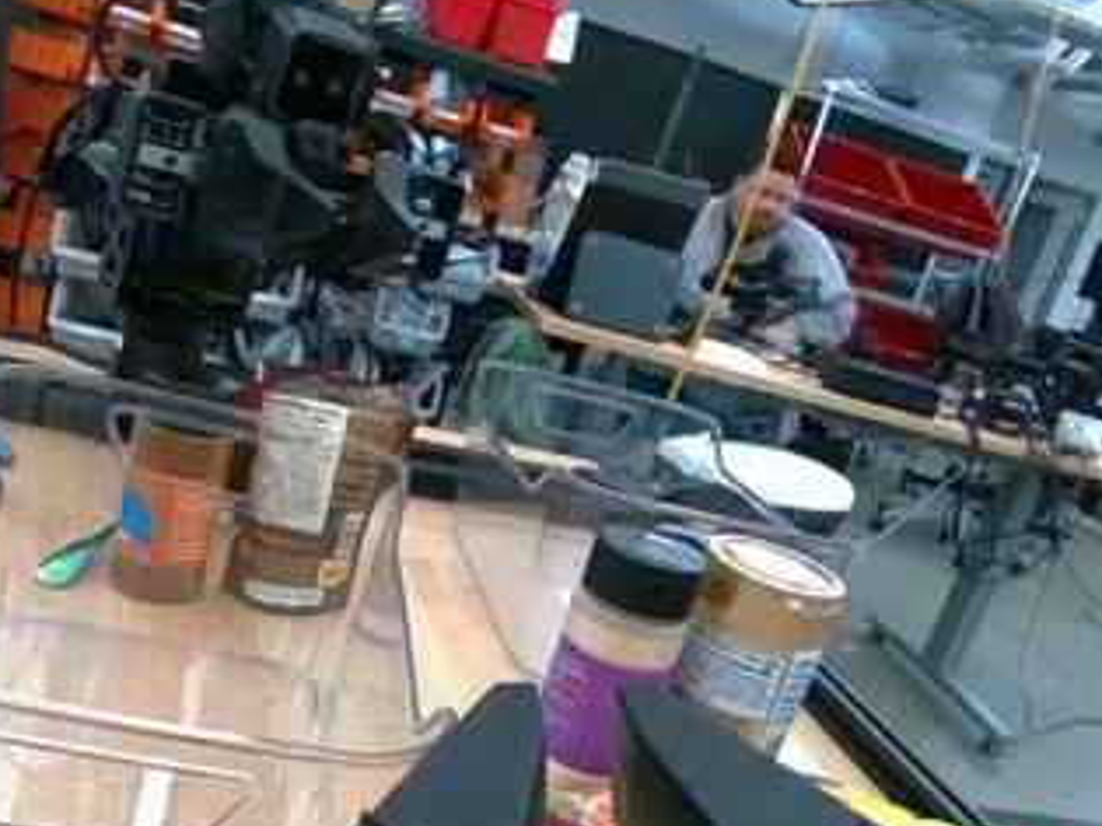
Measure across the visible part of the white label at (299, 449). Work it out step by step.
Actual span ≈ 6.0 cm
Edges: (287, 525), (308, 401)
Span in the image = sqrt((308 - 287)^2 + (525 - 401)^2) = 126 px
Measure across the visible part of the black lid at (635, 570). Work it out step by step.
Actual span ≈ 4.3 cm
Edges: (588, 559), (700, 587)
Span in the image = sqrt((700 - 588)^2 + (587 - 559)^2) = 115 px
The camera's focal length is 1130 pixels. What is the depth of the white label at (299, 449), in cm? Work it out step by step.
Distance = focal length * actual span / span in the image = 1130 * 6.0 / 126 = 53.8 cm
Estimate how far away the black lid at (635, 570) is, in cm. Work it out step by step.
Distance = focal length * actual span / span in the image = 1130 * 4.3 / 115 = 42.3 cm
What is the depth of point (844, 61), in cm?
521.1
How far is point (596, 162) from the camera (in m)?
2.370
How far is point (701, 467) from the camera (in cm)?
64.6
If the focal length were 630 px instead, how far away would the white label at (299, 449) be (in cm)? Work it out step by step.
Distance = focal length * actual span / span in the image = 630 * 6.0 / 126 = 30.0 cm
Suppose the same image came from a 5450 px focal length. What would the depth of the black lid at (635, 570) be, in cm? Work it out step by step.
Distance = focal length * actual span / span in the image = 5450 * 4.3 / 115 = 203.8 cm
